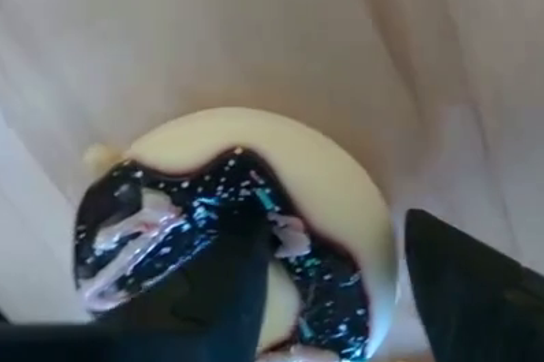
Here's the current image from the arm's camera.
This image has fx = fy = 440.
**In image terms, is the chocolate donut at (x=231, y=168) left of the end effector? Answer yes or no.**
yes

